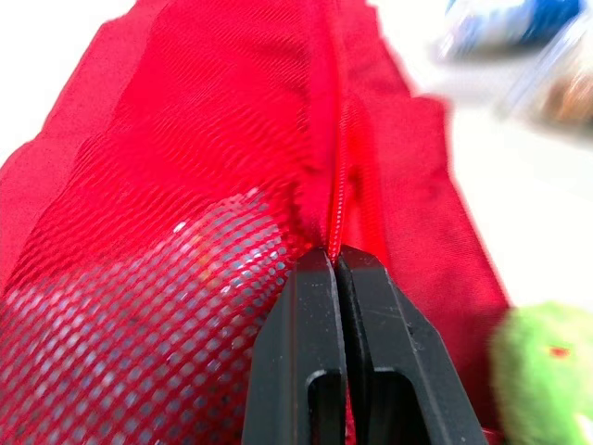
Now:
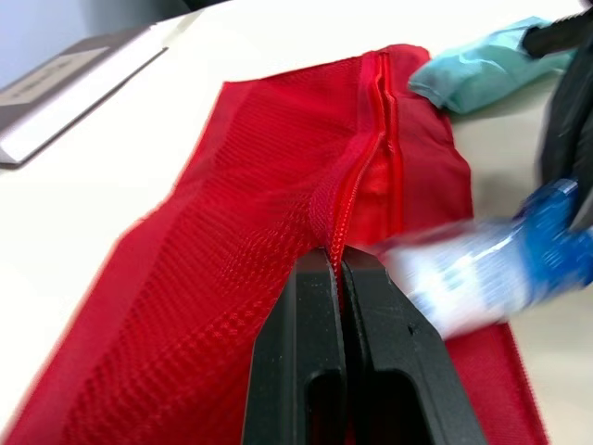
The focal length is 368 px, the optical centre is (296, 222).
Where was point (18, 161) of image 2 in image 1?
out of view
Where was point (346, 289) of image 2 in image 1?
on the gripper
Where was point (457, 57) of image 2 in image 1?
out of view
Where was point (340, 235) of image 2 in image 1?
on the gripper
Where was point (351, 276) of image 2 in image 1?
on the gripper
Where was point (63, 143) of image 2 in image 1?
out of view
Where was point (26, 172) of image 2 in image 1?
out of view
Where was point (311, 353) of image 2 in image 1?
on the gripper
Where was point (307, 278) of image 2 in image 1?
on the gripper
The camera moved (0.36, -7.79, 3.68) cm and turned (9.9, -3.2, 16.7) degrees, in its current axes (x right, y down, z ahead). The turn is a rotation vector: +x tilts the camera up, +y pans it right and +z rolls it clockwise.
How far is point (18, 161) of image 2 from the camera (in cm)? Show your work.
Same point in image 1: out of view, so can't triangulate
Depth by eye: about 40.5 cm
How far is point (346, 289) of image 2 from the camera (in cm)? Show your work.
Same point in image 1: it moves with the camera, so can't triangulate
Depth by eye: about 7.3 cm
